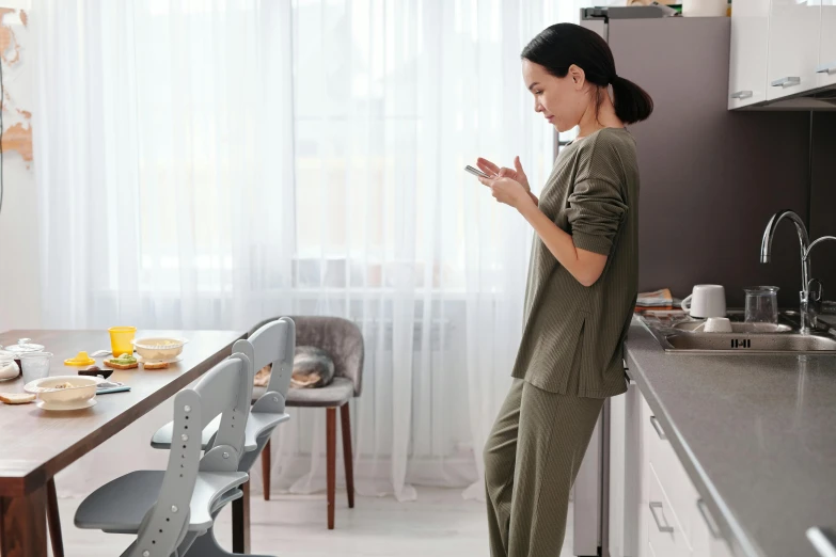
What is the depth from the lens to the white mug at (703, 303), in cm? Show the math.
Opposite edges: (680, 303), (725, 303)
True size parallel to the image plane ≈ 13.0 cm
Apparent size = 725 - 680 = 45 px
Focal length ≈ 870 px
Depth = focal length · true size / apparent size = 870 · 13.0 / 45 = 251.3 cm
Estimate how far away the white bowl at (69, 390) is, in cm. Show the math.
Opposite edges: (23, 388), (103, 380)
True size parallel to the image plane ≈ 17.4 cm
Apparent size = √((103 - 23)² + (388 - 380)²) = 80 px
Depth = focal length · true size / apparent size = 870 · 17.4 / 80 = 189.2 cm
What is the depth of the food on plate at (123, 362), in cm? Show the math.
Opposite edges: (104, 364), (137, 359)
True size parallel to the image plane ≈ 8.9 cm
Apparent size = √((137 - 104)² + (364 - 359)²) = 33 px
Depth = focal length · true size / apparent size = 870 · 8.9 / 33 = 234.6 cm
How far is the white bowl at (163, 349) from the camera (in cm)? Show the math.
Opposite edges: (133, 343), (185, 343)
True size parallel to the image plane ≈ 13.8 cm
Apparent size = 185 - 133 = 52 px
Depth = focal length · true size / apparent size = 870 · 13.8 / 52 = 230.9 cm
